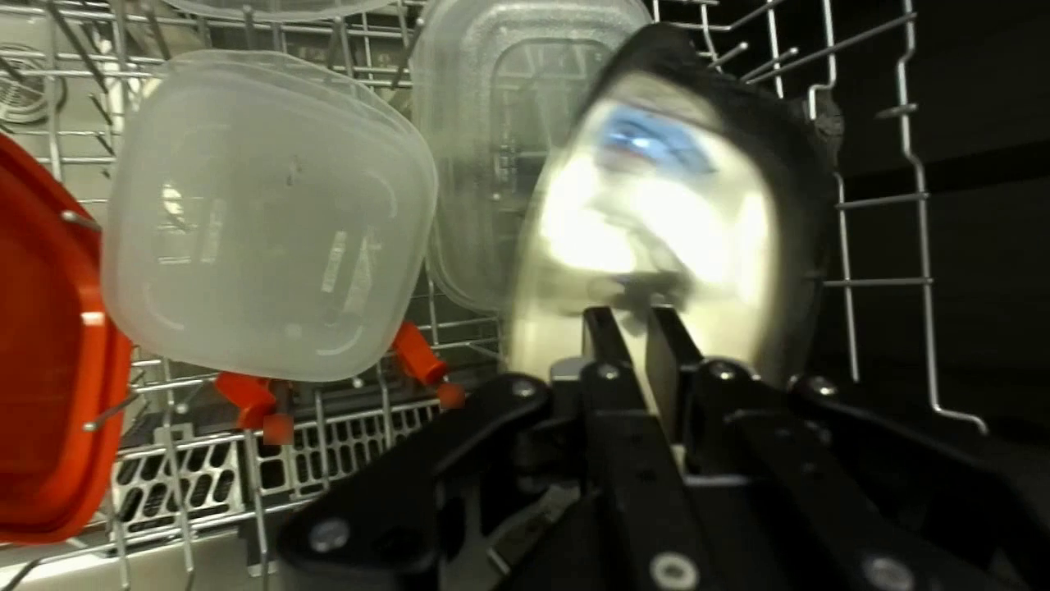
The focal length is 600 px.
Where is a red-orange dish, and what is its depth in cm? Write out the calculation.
Position in the image: (40, 353)
Edge pixels: (65, 190), (65, 539)
Size in pixels = 539 − 190 = 349 px
Real size ≈ 17.2 cm
Depth = focal length × real size ÷ size in pixels = 600 × 17.2 ÷ 349 = 29.6 cm
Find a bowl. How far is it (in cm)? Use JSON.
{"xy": [657, 213], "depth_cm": 19.8}
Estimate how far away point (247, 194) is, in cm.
27.2
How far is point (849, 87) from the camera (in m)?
0.430
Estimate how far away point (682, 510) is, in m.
0.079
